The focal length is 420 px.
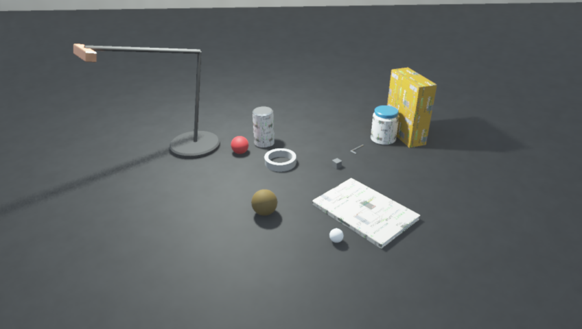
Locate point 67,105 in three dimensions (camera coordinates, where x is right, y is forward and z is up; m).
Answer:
(-0.894, 1.672, 0.235)

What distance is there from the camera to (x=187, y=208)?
1.10 m

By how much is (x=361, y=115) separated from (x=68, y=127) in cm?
106.8

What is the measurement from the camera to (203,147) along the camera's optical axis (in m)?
1.34

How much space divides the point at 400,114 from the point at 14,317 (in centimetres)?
115.6

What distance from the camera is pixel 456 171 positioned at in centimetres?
123.9

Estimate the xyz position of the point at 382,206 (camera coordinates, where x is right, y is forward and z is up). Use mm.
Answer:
(236, 1077, -109)

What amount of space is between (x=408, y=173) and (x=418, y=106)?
0.22 m

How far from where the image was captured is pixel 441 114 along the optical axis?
1570mm

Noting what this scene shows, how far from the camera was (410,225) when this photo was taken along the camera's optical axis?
1034 mm

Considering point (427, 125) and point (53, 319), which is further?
point (427, 125)

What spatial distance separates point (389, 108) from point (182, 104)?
0.82 m

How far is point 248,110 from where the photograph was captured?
63.56 inches

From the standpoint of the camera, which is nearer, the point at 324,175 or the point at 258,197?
the point at 258,197

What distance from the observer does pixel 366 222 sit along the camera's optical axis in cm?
102.5

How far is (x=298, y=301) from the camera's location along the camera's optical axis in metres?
0.84

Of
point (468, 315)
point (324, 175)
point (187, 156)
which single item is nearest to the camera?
point (468, 315)
